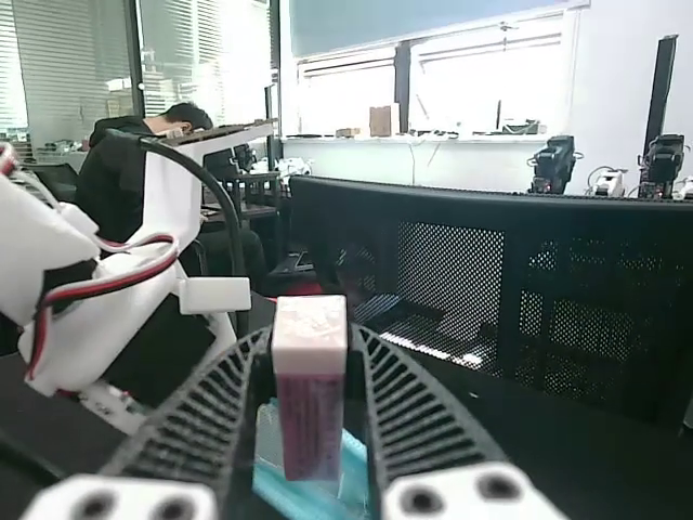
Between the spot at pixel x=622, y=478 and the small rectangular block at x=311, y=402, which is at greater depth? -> The spot at pixel x=622, y=478
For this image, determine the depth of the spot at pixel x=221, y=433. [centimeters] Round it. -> 9 centimeters
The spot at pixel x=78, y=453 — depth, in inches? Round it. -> 16 inches
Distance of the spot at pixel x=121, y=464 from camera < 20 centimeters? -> Yep
